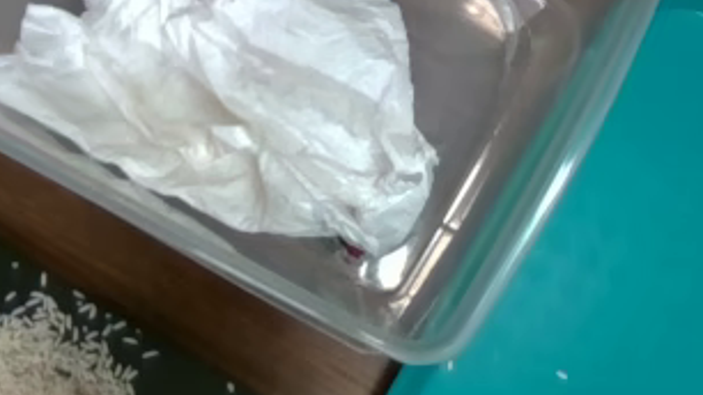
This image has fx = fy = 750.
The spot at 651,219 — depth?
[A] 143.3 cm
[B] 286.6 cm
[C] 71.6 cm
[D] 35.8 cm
D

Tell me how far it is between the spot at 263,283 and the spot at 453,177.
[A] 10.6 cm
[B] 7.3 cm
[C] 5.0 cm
A

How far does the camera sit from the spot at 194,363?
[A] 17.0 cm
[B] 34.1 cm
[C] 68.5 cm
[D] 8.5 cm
B

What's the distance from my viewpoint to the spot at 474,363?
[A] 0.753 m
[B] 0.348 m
B

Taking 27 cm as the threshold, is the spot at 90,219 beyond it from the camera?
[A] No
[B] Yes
B

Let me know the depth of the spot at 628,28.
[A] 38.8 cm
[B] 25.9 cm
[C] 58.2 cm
B

